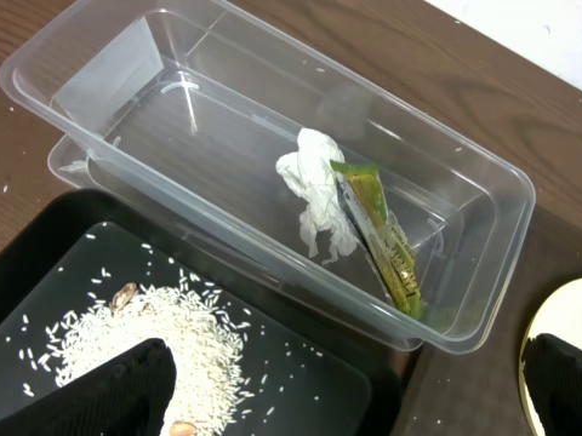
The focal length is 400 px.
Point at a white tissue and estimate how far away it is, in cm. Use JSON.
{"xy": [303, 168], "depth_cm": 31.1}
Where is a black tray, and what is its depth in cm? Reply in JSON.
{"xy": [21, 286], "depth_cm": 27.1}
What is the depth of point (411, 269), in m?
0.312
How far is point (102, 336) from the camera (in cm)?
27.4
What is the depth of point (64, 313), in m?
0.274
